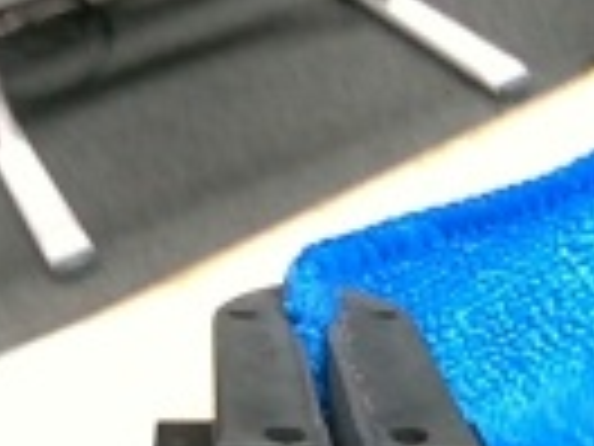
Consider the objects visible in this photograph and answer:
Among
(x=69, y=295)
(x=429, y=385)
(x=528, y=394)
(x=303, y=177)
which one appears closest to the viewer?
(x=429, y=385)

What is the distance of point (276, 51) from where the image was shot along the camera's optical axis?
1.755 metres

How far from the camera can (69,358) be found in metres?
0.357

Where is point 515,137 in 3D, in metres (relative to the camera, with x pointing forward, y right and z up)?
(0.434, 0.092, 0.036)

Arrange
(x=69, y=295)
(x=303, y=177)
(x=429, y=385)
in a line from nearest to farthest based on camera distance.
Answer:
(x=429, y=385)
(x=69, y=295)
(x=303, y=177)

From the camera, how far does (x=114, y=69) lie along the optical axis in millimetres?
1761

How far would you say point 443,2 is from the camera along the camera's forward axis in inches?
71.46

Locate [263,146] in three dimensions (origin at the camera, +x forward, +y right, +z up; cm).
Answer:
(154.4, -5.7, 11.7)

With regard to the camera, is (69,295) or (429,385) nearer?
(429,385)

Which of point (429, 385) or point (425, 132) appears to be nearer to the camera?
point (429, 385)

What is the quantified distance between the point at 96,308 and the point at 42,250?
13.5 centimetres

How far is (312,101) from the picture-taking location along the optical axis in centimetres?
162.4

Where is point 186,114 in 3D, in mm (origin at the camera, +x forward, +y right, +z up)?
(1630, -186, 176)

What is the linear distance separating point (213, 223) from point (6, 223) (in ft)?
1.060

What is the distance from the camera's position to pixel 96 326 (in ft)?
1.212

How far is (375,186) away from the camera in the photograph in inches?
16.46

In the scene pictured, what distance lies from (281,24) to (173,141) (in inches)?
14.92

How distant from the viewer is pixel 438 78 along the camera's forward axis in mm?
1642

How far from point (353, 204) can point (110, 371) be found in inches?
4.90

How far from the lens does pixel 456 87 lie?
1615 millimetres

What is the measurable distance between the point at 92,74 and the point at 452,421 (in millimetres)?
1743

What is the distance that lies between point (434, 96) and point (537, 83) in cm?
15.9

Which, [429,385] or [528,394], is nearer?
[429,385]
